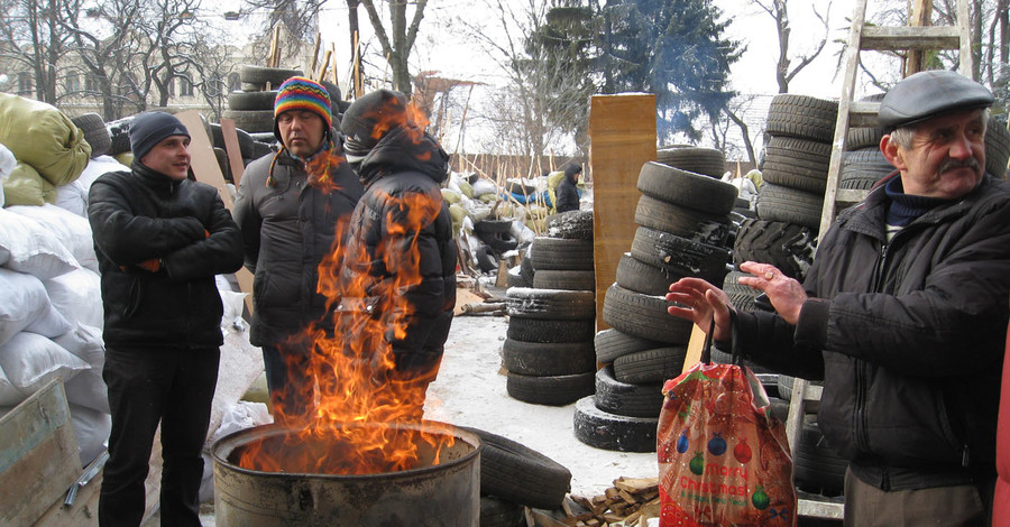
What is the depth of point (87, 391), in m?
4.14
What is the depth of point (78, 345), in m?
4.15
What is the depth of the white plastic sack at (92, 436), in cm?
411.7
